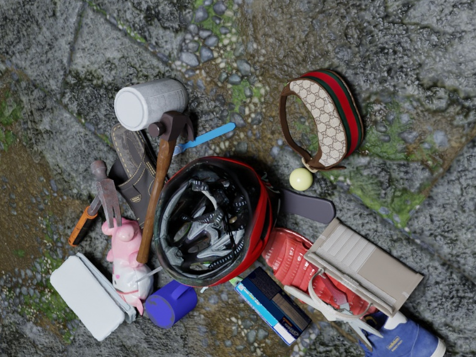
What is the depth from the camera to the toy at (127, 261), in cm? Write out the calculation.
Opposite edges: (115, 219), (139, 314)
Physical size across the line of sight: about 21.9 cm
Apparent size = sqrt((139 - 115)^2 + (314 - 219)^2) = 98 px
Focal length: about 580 px
Distance = focal length * physical size / apparent size = 580 * 21.9 / 98 = 129.6 cm
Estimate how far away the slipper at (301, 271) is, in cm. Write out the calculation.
Opposite edges: (274, 227), (358, 314)
Physical size across the line of sight: about 22.0 cm
Apparent size = sqrt((358 - 274)^2 + (314 - 227)^2) = 121 px
Distance = focal length * physical size / apparent size = 580 * 22.0 / 121 = 105.5 cm
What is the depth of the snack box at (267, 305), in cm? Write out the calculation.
Opposite edges: (245, 276), (300, 334)
Physical size across the line of sight: about 15.2 cm
Apparent size = sqrt((300 - 245)^2 + (334 - 276)^2) = 80 px
Distance = focal length * physical size / apparent size = 580 * 15.2 / 80 = 110.2 cm
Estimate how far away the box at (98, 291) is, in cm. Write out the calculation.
Opposite edges: (69, 256), (130, 322)
Physical size across the line of sight: about 21.2 cm
Apparent size = sqrt((130 - 69)^2 + (322 - 256)^2) = 90 px
Distance = focal length * physical size / apparent size = 580 * 21.2 / 90 = 136.6 cm
